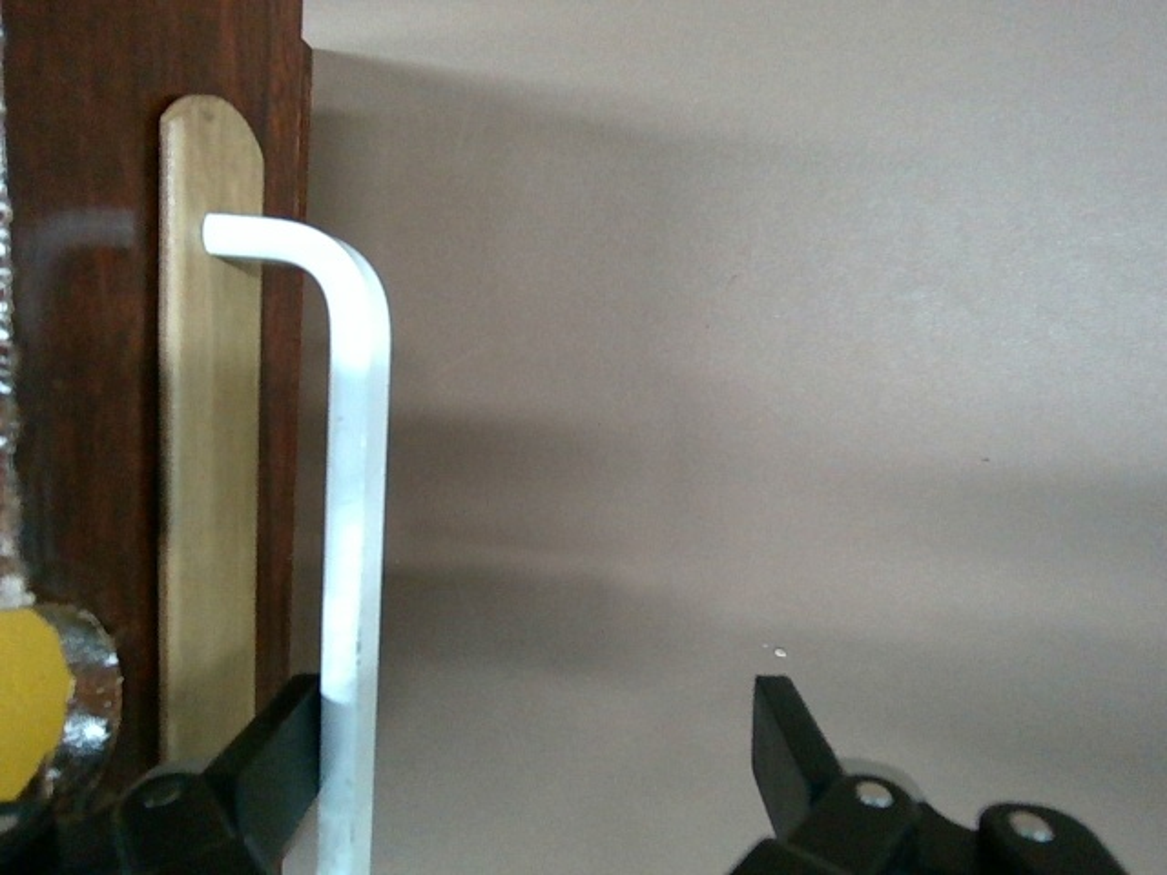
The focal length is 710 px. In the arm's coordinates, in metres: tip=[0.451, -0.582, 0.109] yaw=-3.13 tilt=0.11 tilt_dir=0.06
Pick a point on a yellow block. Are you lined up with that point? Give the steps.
Yellow block: at (33, 673)
Going straight down, the gripper lands at: (596, 572)
Offset right in the picture ≈ -0.077 m
Offset up in the picture ≈ 0.030 m, ignoring height (the point only appears below the landing spot because of the viewpoint)
Picture right, in the arm's axes = (cos(yaw), sin(yaw)) = (cos(-3.13), sin(-3.13)) = (-1.000, -0.012)
Picture up, in the arm's axes = (-sin(yaw), cos(yaw)) = (0.012, -1.000)
Move = offset right · picture right + offset up · picture up = -0.077 · (-1.000, -0.012) + 0.030 · (0.012, -1.000) = (0.077, -0.029) m
Target = tip + move = (0.451, -0.582) + (0.077, -0.029) = (0.528, -0.611) m
Distance to move = √(0.077² + (-0.029)²) = 0.082 m
Lined up (within 0.02 m)? 0.082 ≥ 0.02, so no
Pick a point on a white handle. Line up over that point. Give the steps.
White handle: at (258, 237)
Going straight down, the gripper lands at: (596, 572)
Offset right in the picture ≈ -0.050 m
Offset up in the picture ≈ 0.107 m
Picture right, in the arm's axes = (cos(yaw), sin(yaw)) = (cos(-3.13), sin(-3.13)) = (-1.000, -0.012)
Picture up, in the arm's axes = (-sin(yaw), cos(yaw)) = (0.012, -1.000)
Move = offset right · picture right + offset up · picture up = -0.050 · (-1.000, -0.012) + 0.107 · (0.012, -1.000) = (0.051, -0.106) m
Target = tip + move = (0.451, -0.582) + (0.051, -0.106) = (0.502, -0.688) m
Distance to move = √(0.051² + (-0.106)²) = 0.118 m
Lined up before the move (within 0.02 m)? 0.118 ≥ 0.02, so no
